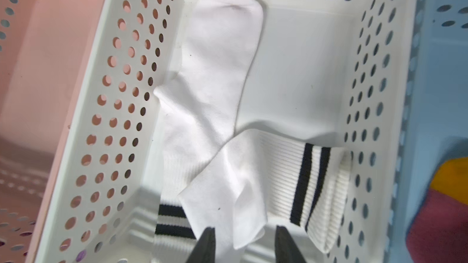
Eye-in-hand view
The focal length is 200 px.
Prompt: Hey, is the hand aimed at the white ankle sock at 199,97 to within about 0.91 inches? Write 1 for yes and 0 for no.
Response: 0

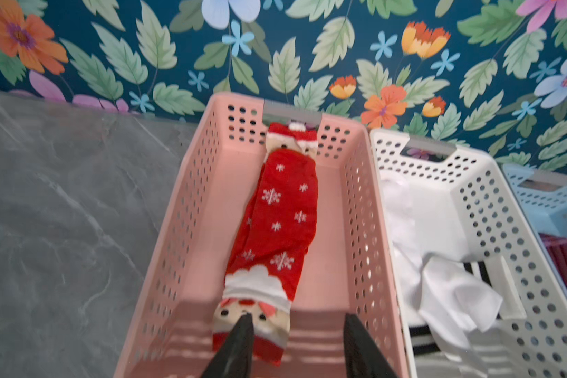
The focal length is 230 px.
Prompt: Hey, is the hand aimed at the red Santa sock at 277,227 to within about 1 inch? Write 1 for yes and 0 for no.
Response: 0

